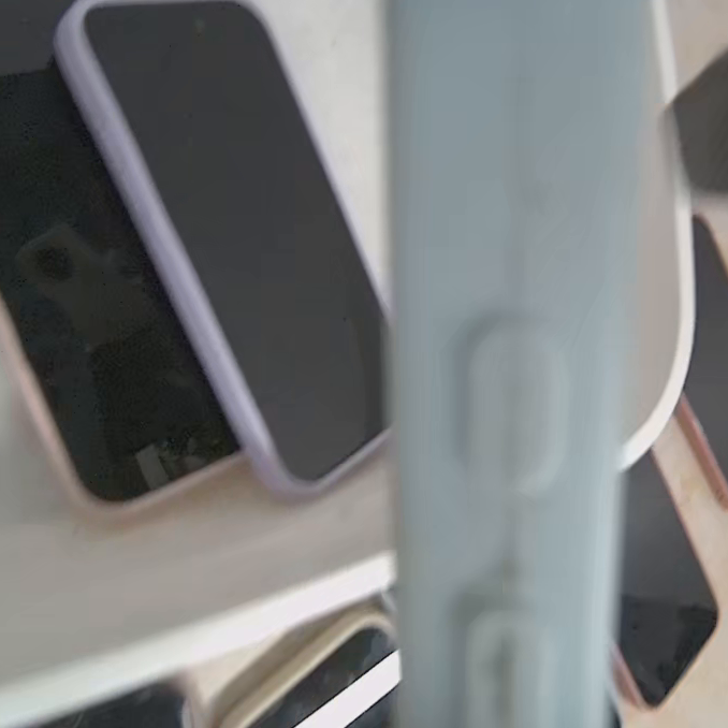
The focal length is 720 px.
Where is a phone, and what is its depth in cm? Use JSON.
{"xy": [171, 63], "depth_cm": 23.0}
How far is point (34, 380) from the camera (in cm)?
20.6
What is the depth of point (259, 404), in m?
0.238
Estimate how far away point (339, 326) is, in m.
0.260
